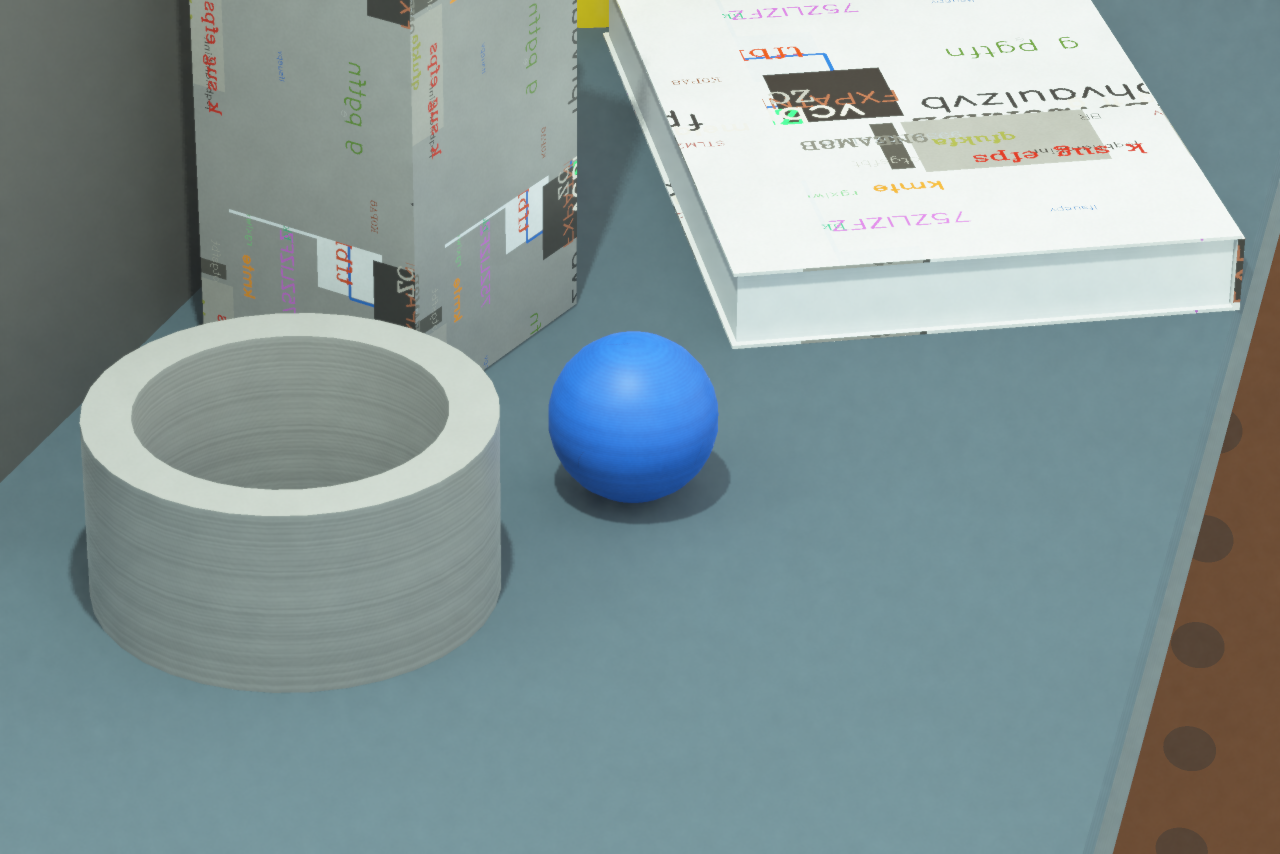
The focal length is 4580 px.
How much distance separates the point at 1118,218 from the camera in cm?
124.4

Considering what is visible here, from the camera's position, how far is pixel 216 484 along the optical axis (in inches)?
41.86

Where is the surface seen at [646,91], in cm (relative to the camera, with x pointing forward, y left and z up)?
(133.9, -0.2, 9.8)

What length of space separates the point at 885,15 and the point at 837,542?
27.1cm

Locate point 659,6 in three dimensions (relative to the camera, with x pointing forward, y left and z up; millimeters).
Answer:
(1365, -6, 125)

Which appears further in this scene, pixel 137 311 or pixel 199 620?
pixel 137 311

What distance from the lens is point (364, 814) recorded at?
1030 millimetres

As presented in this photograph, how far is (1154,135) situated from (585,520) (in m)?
0.239

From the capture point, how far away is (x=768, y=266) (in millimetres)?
1218

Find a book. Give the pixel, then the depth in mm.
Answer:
(919, 167), 1271 mm

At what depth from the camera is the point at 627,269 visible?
1.265 meters

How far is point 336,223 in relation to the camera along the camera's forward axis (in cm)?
117.6

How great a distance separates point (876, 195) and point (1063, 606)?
0.602ft

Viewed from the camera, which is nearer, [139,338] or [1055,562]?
[1055,562]

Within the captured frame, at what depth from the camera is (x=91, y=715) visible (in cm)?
106.5

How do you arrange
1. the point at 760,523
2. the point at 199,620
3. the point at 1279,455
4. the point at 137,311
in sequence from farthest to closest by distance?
the point at 1279,455 → the point at 137,311 → the point at 760,523 → the point at 199,620

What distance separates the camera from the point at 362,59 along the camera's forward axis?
3.767 ft

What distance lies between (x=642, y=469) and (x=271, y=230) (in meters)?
0.129
